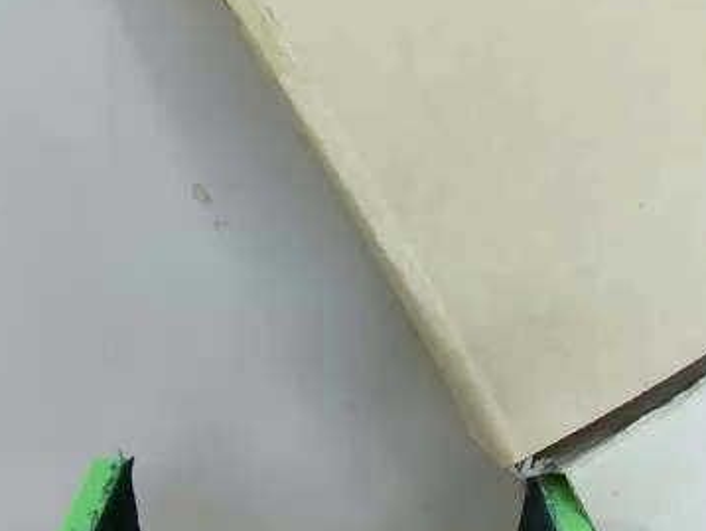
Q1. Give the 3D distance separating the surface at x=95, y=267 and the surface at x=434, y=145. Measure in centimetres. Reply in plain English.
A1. ~16.0cm

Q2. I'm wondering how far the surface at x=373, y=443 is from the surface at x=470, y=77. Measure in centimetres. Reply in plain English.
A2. It comes to 13.8cm.

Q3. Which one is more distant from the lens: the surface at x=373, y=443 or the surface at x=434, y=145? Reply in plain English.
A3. I'd go with the surface at x=373, y=443.

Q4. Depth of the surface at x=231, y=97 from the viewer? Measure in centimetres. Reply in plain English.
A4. Roughly 25.7cm.

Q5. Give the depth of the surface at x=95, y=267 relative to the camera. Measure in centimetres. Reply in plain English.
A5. About 25.0cm from the camera.

